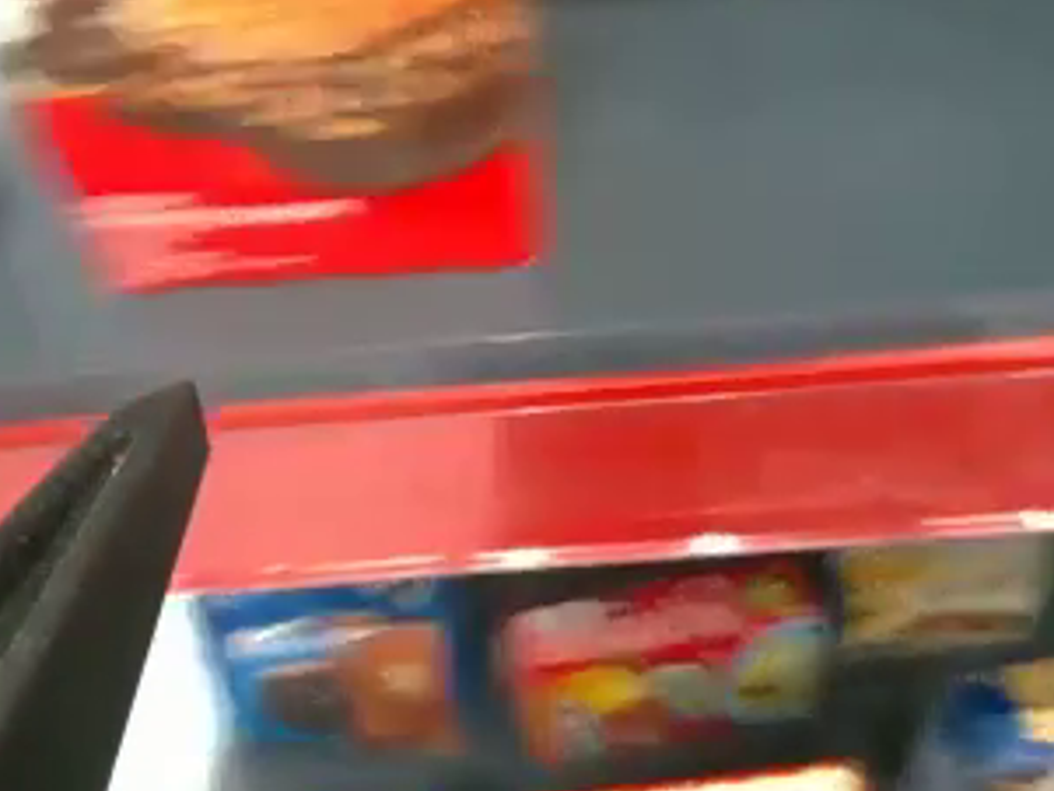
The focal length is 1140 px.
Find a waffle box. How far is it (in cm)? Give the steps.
Pixel: (264, 57)
Opposite edges: (5, 76), (527, 68)
Apparent span = sqrt((527 - 5)**2 + (76 - 68)**2) = 522 px
Actual span ~ 9.6 cm
Distance = focal length * actual span / apparent span = 1140 * 9.6 / 522 = 21.0 cm
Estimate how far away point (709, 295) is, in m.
0.232
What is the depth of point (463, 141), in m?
0.218
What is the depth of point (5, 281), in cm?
25.0
